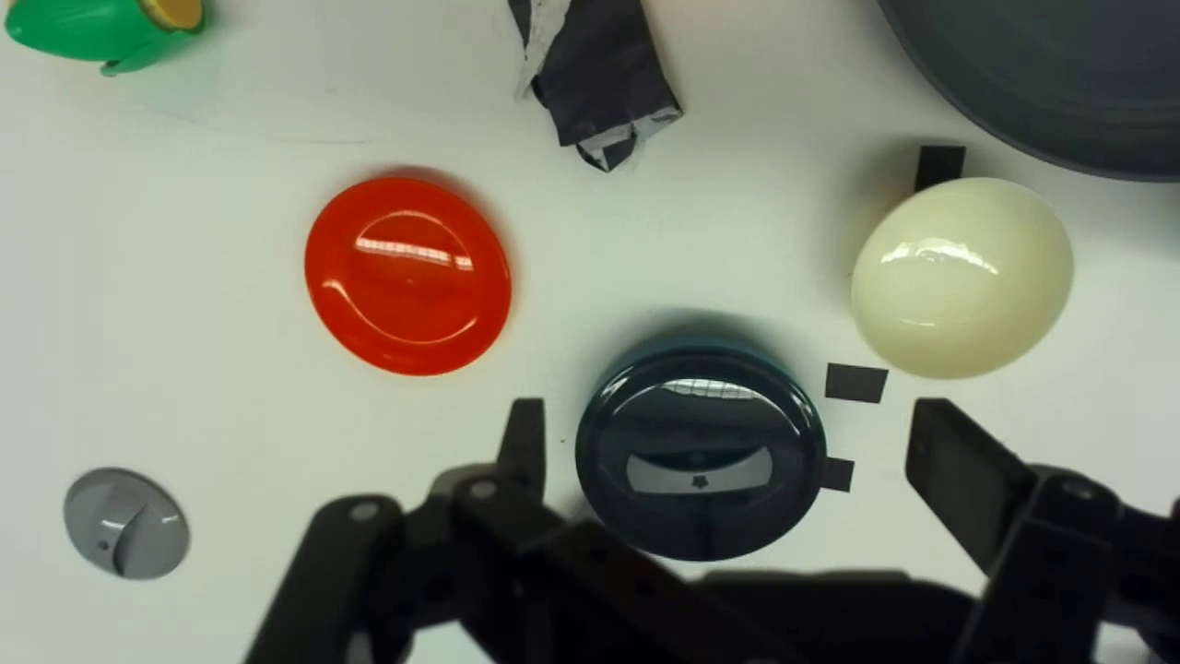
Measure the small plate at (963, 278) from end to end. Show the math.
Actual size ~ 8.3 cm
Opposite edges: (892, 211), (1033, 346)
Size in pixels = sqrt((1033 - 892)**2 + (346 - 211)**2) = 195 px
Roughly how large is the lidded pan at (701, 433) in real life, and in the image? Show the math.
Actual size ~ 11.4 cm
Opposite edges: (576, 464), (825, 442)
Size in pixels = sqrt((825 - 576)**2 + (464 - 442)**2) = 250 px
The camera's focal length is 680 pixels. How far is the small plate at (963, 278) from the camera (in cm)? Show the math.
Depth = focal length * actual size / size in pixels = 680 * 8.3 / 195 = 28.9 cm
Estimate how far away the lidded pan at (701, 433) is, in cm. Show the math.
Depth = focal length * actual size / size in pixels = 680 * 11.4 / 250 = 31.0 cm
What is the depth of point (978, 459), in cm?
12.9
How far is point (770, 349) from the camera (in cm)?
32.1
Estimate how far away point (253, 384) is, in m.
0.356
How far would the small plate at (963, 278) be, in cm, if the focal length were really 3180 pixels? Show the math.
Depth = focal length * actual size / size in pixels = 3180 * 8.3 / 195 = 135.4 cm
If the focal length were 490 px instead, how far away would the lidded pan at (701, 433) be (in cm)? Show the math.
Depth = focal length * actual size / size in pixels = 490 * 11.4 / 250 = 22.3 cm
